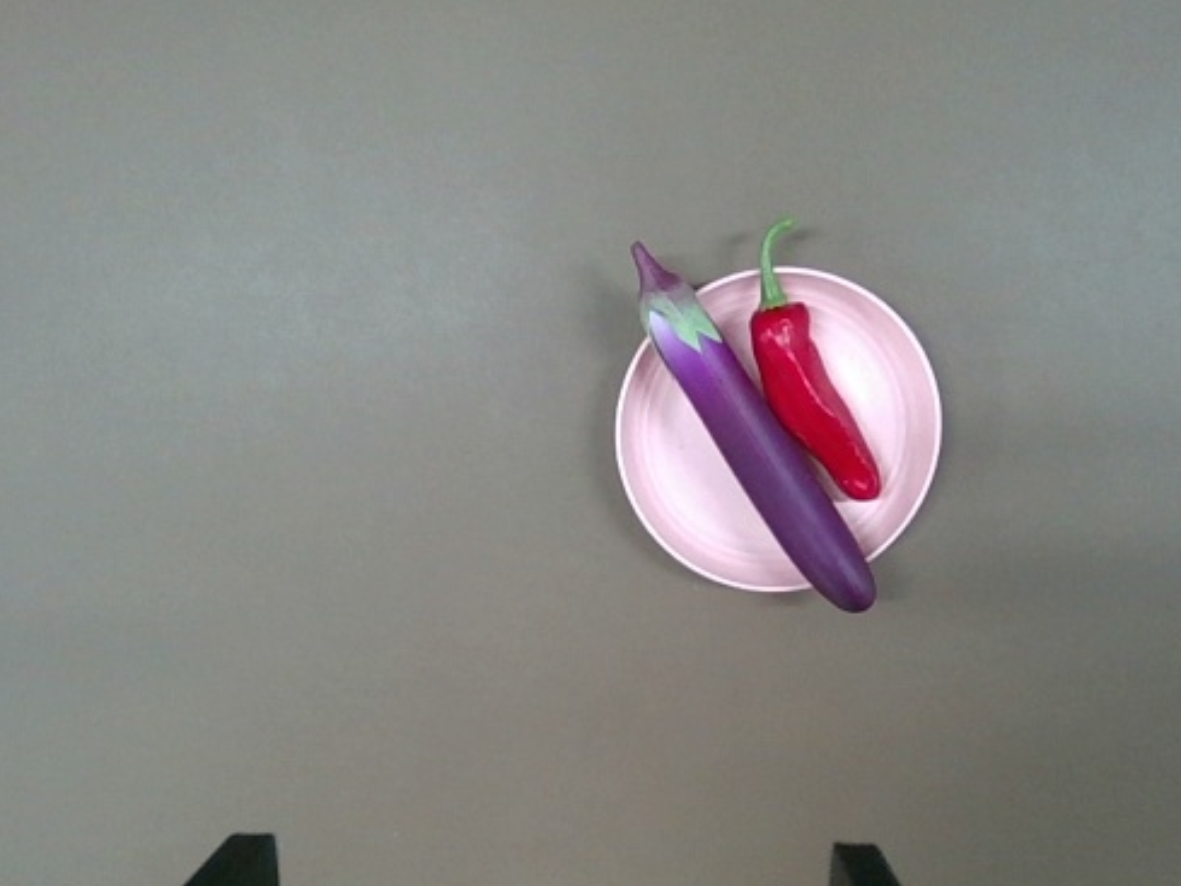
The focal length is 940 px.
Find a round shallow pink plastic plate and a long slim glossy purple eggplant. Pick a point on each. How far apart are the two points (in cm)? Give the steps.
Round shallow pink plastic plate: at (684, 491), depth ≈ 60.4 cm
Long slim glossy purple eggplant: at (769, 462), depth ≈ 54.9 cm
Offset across the image ≈ 4.8 cm
Depth offset = 60.4 - 54.9 = 5.5 cm
Distance = sqrt(offset across the image^2 + depth offset^2) = sqrt(4.8^2 + 5.5^2) = 7.3 cm
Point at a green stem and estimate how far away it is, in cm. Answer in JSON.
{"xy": [776, 298], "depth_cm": 55.2}
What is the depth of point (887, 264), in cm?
57.8
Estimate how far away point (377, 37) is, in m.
0.56
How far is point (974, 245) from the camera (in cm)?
57.2
